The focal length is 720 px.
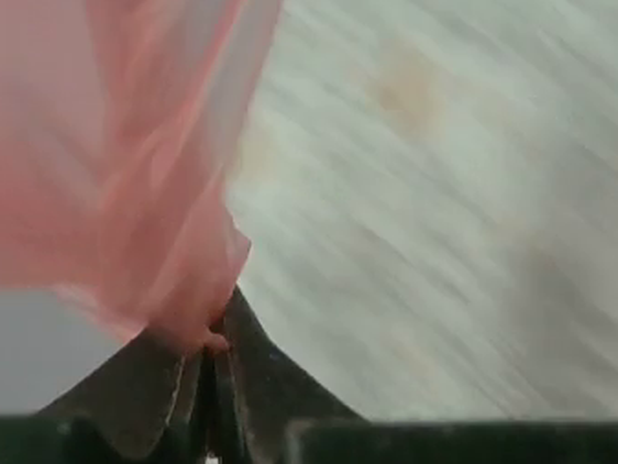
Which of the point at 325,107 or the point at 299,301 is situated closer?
the point at 299,301

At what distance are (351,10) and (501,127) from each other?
0.228 metres

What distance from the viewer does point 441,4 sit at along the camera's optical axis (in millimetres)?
548

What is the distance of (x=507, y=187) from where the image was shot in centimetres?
44.1

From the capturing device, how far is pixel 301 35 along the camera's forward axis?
67.5cm

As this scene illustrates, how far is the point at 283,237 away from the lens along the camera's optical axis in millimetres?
580

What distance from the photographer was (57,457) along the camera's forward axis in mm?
32

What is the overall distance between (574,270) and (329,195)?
21.3cm

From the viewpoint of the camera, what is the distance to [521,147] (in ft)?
1.458

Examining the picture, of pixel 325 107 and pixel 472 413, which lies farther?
pixel 325 107

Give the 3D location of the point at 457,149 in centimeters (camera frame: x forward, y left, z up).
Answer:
(48.1, -9.5, 5.4)

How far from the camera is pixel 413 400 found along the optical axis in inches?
16.96

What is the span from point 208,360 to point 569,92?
15.22 inches

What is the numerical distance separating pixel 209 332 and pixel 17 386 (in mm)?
543

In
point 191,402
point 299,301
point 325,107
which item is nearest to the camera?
point 191,402

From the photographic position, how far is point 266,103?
67.5 centimetres

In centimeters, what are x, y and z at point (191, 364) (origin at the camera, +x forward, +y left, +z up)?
(9.6, 1.6, -1.8)

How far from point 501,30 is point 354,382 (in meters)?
0.252

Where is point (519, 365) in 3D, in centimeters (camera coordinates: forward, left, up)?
(39.2, -10.8, -6.9)

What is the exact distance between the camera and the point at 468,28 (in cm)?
51.6

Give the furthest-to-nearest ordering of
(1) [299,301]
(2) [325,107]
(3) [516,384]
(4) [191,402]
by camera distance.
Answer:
(2) [325,107], (1) [299,301], (3) [516,384], (4) [191,402]

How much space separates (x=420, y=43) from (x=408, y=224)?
0.493 ft
